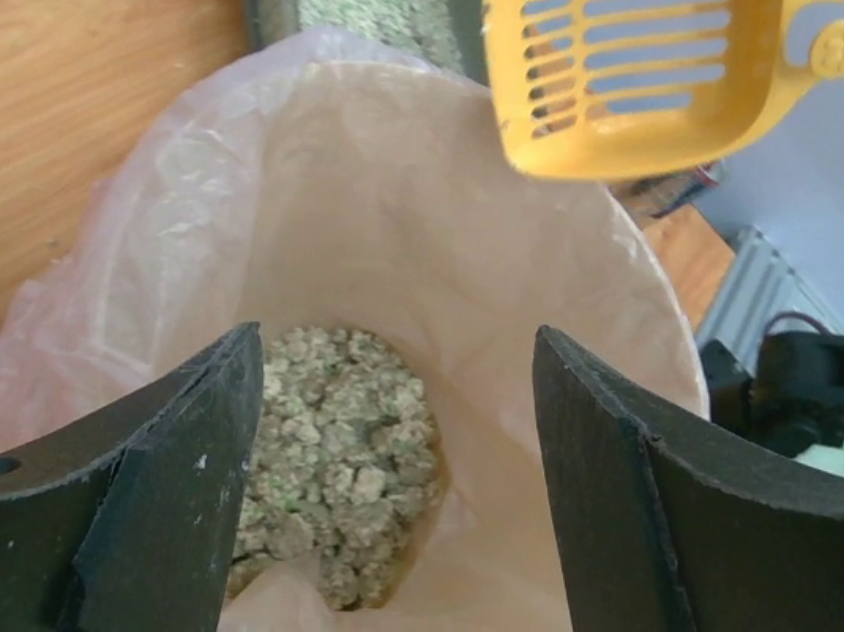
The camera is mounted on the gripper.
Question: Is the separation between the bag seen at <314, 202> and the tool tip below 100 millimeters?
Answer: no

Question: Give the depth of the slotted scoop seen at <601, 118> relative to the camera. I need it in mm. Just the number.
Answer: 278

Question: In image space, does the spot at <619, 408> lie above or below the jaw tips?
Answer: below

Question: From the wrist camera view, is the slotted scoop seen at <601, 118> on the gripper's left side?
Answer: no

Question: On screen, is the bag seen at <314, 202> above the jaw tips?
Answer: yes

